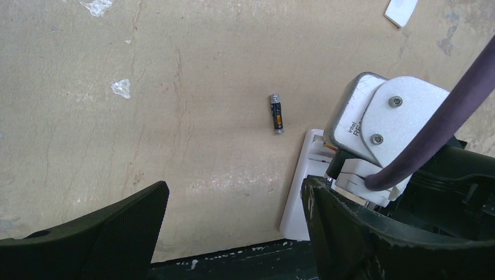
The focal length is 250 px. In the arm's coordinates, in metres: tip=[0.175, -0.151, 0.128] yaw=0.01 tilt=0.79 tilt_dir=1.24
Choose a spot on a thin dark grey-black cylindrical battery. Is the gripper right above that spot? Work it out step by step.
Thin dark grey-black cylindrical battery: pixel (275, 106)
Going straight down, the gripper lands at: (206, 153)
Gap right in the picture ≈ 0.073 m
Gap up in the picture ≈ 0.049 m
Picture right, in the arm's axes = (cos(yaw), sin(yaw)) = (cos(0.01), sin(0.01)) = (1.000, 0.010)
Picture up, in the arm's axes = (-sin(yaw), cos(yaw)) = (-0.010, 1.000)
Move = gap right × picture right + gap up × picture up = 0.073 × (1.000, 0.010) + 0.049 × (-0.010, 1.000) = (0.073, 0.050) m
Target = tip + move = (0.175, -0.151) + (0.073, 0.050) = (0.248, -0.101) m
Distance to move = √(0.073² + 0.050²) = 0.088 m
Lined up (within 0.02 m)? 0.088 ≥ 0.02, so no
